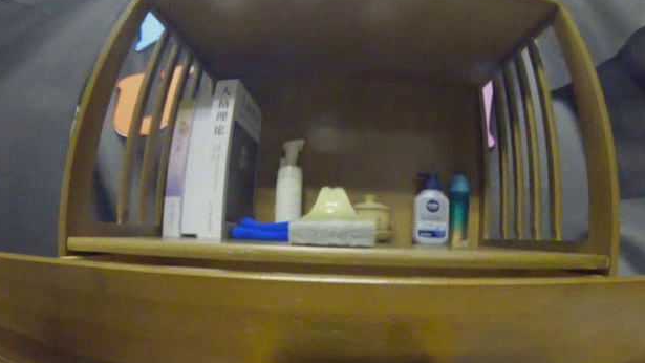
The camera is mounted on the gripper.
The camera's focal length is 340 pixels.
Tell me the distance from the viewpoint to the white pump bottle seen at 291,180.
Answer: About 58.0 cm.
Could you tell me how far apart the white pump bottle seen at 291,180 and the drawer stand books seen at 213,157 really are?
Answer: They're about 15.4 cm apart.
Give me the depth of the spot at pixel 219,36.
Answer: The depth is 51.9 cm.
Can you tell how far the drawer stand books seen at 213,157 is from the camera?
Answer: The drawer stand books seen at 213,157 sits about 47.5 cm away.
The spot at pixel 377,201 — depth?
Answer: It's roughly 61.4 cm from the lens.
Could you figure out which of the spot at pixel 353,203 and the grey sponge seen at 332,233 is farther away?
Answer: Looks like the spot at pixel 353,203.
